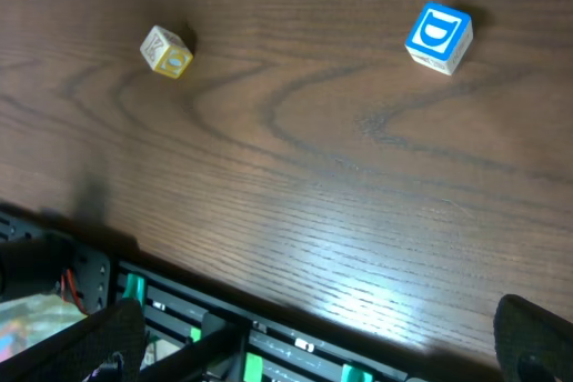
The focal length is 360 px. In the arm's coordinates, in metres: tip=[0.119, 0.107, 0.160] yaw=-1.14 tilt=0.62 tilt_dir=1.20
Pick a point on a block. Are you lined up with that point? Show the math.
Block: at (440, 39)
Spot straight below the gripper: (426, 244)
Offset right in the picture ≈ 0.013 m
Offset up in the picture ≈ 0.128 m
Picture right, in the arm's axes = (cos(yaw), sin(yaw)) = (cos(-1.14), sin(-1.14)) = (0.418, -0.909)
Picture up, in the arm's axes = (-sin(yaw), cos(yaw)) = (0.909, 0.418)
Move = offset right × picture right + offset up × picture up = 0.013 × (0.418, -0.909) + 0.128 × (0.909, 0.418) = (0.122, 0.042) m
Target = tip + move = (0.119, 0.107) + (0.122, 0.042) = (0.241, 0.149) m
Distance to move = √(0.122² + 0.042²) = 0.129 m
Lined up (within 0.02 m)? 0.129 ≥ 0.02, so no
